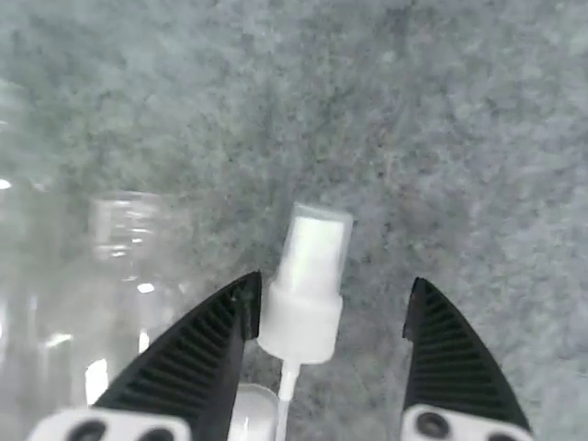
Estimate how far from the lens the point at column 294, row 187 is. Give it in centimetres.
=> Somewhere near 13 centimetres.
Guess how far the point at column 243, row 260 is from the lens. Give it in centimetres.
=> Depth: 13 centimetres.
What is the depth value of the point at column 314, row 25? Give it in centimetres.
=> It's roughly 12 centimetres from the lens.
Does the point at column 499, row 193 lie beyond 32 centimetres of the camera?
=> No
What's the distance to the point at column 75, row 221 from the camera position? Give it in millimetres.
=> I'd estimate 128 millimetres.
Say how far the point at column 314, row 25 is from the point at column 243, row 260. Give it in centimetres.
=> Around 7 centimetres, point to point.
